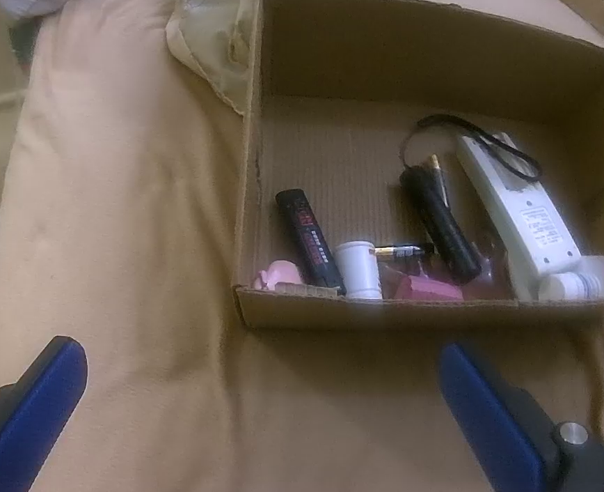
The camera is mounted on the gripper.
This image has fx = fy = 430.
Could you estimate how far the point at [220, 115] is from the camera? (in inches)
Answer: Approx. 12.5 inches.
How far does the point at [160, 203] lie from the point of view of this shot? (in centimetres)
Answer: Approx. 27.8 centimetres.
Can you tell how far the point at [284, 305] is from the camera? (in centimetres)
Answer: Approx. 18.4 centimetres.
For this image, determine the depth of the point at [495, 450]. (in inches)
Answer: Approx. 3.1 inches.
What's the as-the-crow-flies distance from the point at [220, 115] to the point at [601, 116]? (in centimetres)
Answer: Approx. 31.3 centimetres.
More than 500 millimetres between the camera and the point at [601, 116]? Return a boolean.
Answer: False
